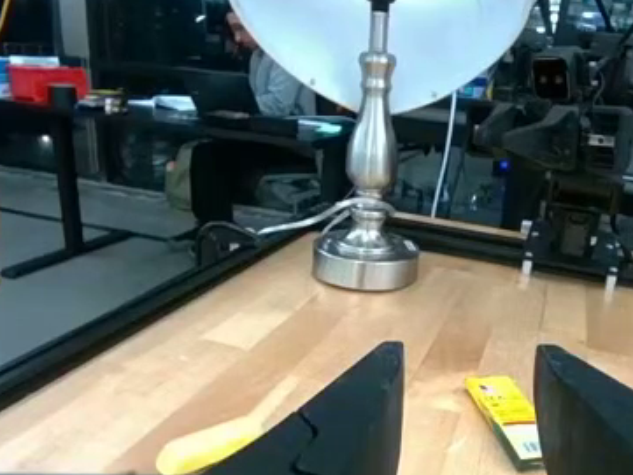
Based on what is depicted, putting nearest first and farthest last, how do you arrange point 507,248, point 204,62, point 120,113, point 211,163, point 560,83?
point 560,83 → point 507,248 → point 120,113 → point 211,163 → point 204,62

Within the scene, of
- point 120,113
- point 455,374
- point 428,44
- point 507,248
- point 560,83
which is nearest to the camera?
point 455,374

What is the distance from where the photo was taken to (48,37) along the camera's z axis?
13.151 feet

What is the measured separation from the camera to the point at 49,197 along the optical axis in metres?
4.317

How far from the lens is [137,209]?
4.205m

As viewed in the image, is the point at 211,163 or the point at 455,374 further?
the point at 211,163

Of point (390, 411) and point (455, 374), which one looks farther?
point (455, 374)

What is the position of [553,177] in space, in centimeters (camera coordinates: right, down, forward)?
(29.6, -7.5, 67.7)

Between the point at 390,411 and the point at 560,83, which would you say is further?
the point at 560,83

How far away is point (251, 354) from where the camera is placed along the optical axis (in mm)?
494

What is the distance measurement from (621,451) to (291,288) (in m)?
0.580

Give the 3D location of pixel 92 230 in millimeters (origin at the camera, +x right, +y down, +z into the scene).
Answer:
(-1339, -34, 3734)

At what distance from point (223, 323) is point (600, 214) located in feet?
1.567

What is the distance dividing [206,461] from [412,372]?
0.192 meters

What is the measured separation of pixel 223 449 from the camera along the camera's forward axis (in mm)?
360

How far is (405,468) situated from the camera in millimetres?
356

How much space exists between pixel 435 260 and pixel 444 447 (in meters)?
0.402

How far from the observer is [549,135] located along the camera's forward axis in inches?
20.82

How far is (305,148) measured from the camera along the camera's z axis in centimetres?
213.6

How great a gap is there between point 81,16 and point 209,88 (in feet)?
6.218

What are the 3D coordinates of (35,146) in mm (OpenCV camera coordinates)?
(-1973, -642, 4487)

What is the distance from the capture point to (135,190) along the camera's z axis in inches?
171.83

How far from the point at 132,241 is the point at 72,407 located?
339.6cm
